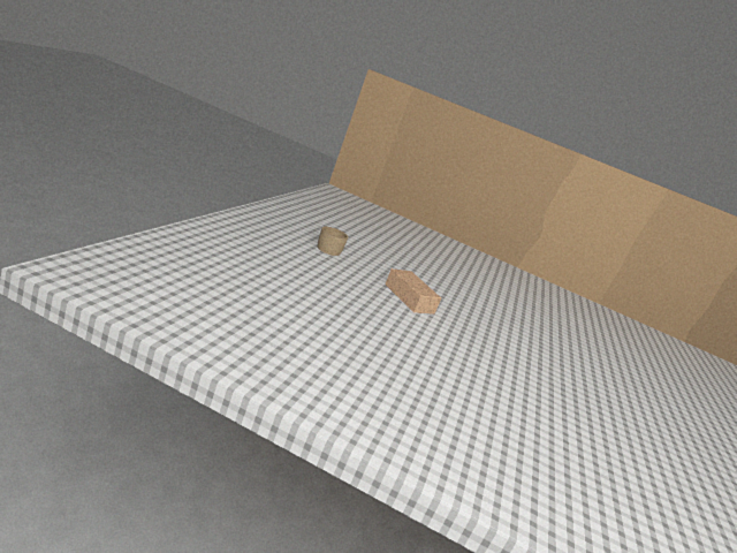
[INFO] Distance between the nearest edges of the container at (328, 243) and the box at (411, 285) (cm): 9.2
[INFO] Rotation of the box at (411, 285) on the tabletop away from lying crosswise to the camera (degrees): 60
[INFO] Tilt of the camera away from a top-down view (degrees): 70
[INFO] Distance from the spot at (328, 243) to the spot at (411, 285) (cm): 15.4
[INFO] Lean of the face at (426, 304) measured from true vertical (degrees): 0
